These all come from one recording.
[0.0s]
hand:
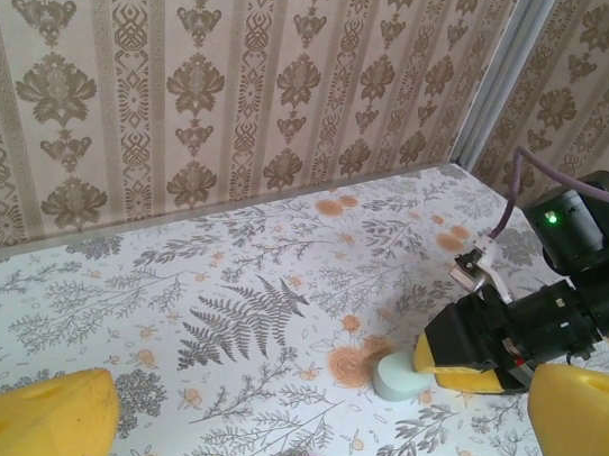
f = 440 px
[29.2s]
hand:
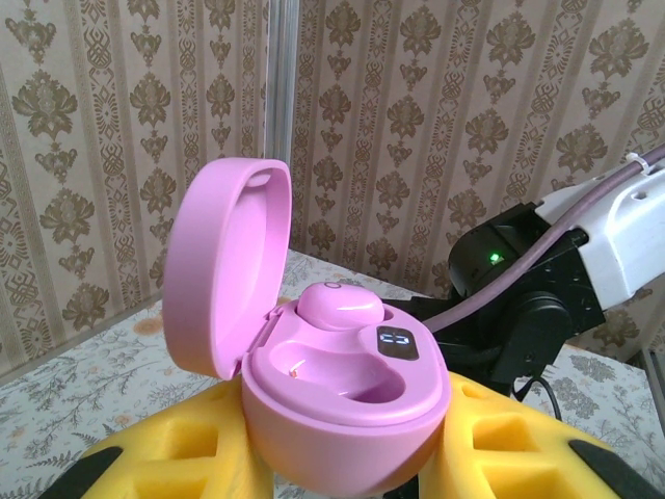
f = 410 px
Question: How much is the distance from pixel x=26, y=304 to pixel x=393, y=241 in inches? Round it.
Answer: 23 in

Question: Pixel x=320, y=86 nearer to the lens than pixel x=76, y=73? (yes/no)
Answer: No

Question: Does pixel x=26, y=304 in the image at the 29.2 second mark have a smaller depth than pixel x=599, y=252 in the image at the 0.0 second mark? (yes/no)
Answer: No

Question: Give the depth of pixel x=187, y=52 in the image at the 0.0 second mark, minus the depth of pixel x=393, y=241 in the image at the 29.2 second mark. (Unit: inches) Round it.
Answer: -13 in

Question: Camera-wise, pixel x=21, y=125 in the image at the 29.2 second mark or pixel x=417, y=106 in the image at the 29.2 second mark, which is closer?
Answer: Pixel x=21, y=125 in the image at the 29.2 second mark

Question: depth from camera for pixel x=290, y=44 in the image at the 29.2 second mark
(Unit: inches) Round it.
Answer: 29 in

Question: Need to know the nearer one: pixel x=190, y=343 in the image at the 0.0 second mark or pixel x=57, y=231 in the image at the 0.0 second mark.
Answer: Pixel x=190, y=343 in the image at the 0.0 second mark

